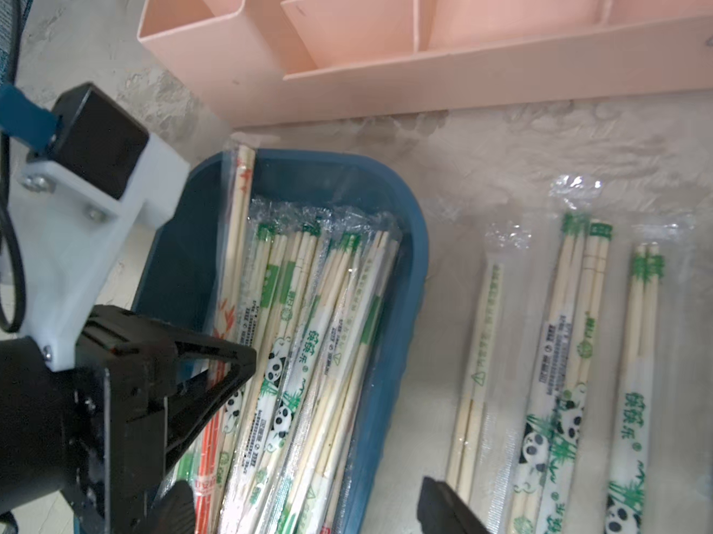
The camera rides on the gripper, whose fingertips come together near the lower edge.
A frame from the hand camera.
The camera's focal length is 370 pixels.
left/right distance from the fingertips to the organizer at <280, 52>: Left: 2 centimeters
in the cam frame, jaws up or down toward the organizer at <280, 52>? Up
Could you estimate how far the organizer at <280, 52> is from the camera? 22 centimeters
